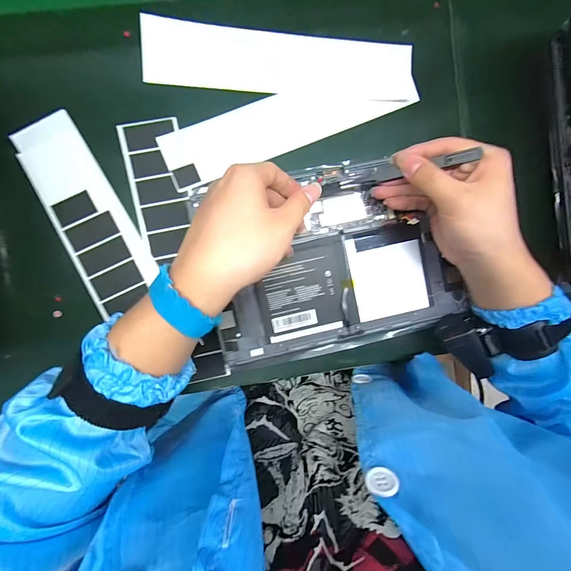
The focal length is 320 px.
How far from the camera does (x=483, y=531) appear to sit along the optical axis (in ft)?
0.54

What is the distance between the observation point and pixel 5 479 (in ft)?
0.60

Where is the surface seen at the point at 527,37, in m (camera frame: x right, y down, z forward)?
(0.248, -0.255, 0.331)

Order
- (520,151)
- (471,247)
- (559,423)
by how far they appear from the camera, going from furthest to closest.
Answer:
1. (520,151)
2. (559,423)
3. (471,247)

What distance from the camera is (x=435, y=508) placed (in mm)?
182

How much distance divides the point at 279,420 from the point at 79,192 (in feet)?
0.98

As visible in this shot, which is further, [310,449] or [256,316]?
[256,316]

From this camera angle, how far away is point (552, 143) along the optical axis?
1.090ft

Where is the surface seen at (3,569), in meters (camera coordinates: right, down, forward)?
(-0.157, 0.159, 0.180)

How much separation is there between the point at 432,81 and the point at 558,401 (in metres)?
0.34

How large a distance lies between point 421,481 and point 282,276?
0.20m

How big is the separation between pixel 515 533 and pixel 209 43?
445mm

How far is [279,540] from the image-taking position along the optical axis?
0.19 meters

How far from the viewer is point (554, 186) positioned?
334 millimetres

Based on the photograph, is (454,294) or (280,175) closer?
(280,175)

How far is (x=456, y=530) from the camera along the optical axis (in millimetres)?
171

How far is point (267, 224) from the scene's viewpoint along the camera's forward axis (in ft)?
0.72

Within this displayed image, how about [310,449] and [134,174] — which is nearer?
[310,449]

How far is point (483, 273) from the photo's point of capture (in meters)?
0.27

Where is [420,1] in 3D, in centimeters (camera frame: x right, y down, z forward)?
(13.8, -29.0, 32.9)

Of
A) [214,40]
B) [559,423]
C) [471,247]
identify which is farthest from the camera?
[214,40]

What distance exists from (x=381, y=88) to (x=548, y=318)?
269 mm

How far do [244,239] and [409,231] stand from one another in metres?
0.19
